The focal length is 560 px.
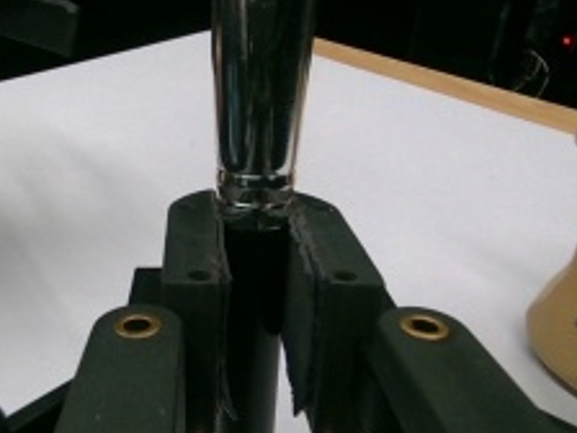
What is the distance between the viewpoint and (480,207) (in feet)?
1.103

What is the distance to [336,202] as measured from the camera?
0.337m

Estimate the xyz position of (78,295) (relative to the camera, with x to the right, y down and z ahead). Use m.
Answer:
(-0.100, 0.038, 0.255)

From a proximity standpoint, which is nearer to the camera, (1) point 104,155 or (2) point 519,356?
(2) point 519,356

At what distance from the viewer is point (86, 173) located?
1.158 feet

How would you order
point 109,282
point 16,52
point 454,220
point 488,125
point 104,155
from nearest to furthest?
point 109,282
point 454,220
point 104,155
point 488,125
point 16,52

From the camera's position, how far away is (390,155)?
387 millimetres

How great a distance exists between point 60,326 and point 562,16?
1990 millimetres

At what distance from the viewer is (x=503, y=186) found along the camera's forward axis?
0.358 metres

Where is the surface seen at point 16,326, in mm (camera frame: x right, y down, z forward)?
(-122, 49, 235)

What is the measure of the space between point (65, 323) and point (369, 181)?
202 millimetres

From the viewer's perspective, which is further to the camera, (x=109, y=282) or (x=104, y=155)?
(x=104, y=155)

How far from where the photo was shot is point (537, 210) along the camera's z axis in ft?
1.104

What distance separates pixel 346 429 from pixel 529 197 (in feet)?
0.979

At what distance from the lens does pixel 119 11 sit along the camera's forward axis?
4.003 feet

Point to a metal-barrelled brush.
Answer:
[264,52]

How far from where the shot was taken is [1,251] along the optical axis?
28.1 centimetres

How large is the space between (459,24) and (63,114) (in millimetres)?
1292
